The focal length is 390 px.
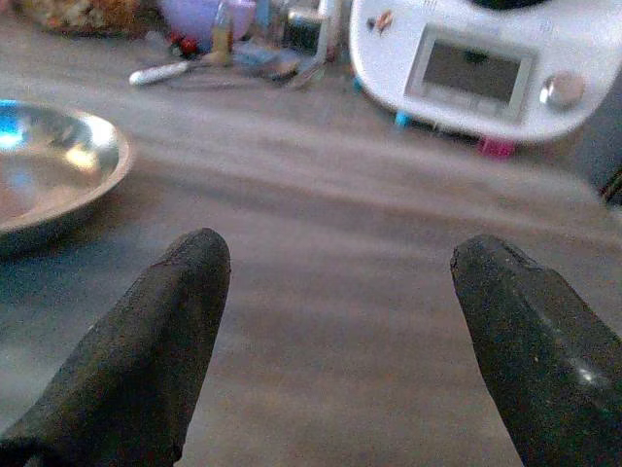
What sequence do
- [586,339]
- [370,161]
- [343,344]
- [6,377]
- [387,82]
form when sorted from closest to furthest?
[586,339]
[6,377]
[343,344]
[370,161]
[387,82]

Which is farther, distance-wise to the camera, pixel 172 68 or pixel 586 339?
pixel 172 68

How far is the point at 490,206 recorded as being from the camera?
272mm

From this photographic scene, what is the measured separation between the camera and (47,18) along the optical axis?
17.52 inches

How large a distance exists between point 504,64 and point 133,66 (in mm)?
379

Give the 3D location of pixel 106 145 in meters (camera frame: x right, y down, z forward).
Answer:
(-0.114, -0.047, 0.216)

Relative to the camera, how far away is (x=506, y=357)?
74 millimetres

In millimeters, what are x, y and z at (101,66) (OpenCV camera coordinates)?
(-212, -164, 394)

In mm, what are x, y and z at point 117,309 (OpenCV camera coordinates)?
(-32, 13, 65)

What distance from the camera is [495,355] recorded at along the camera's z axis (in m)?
0.079

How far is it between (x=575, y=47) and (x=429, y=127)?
0.158 metres

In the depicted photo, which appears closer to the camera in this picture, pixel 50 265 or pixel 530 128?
pixel 50 265

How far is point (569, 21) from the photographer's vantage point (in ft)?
1.256

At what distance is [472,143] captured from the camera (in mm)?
366

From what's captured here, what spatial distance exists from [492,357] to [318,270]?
0.356ft

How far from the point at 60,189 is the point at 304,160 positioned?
151mm

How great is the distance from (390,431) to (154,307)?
0.308ft

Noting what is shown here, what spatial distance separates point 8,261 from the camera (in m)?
0.156

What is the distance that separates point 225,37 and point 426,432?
48.7 cm

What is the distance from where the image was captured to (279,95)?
0.404m

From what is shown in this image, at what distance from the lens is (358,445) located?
120mm

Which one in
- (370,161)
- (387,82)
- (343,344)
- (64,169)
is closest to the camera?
(343,344)
